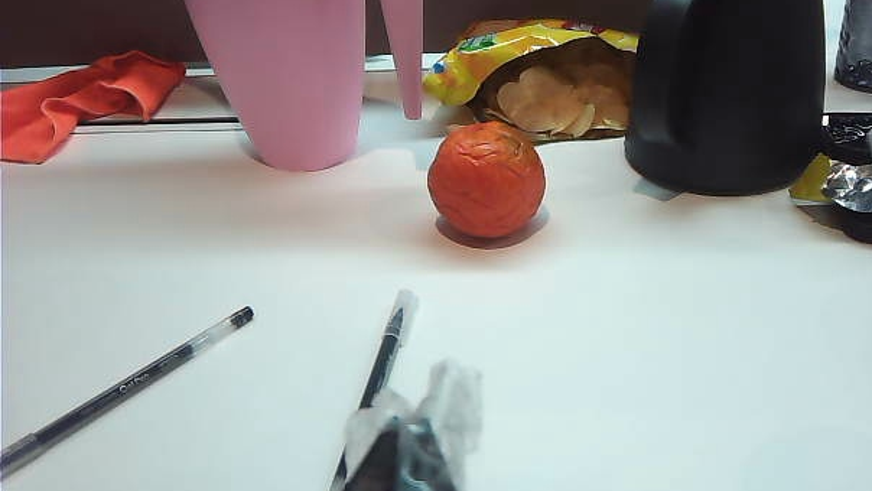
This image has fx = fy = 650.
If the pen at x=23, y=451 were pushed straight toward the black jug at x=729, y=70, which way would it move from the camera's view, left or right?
right
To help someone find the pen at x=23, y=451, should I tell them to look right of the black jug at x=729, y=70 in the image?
no
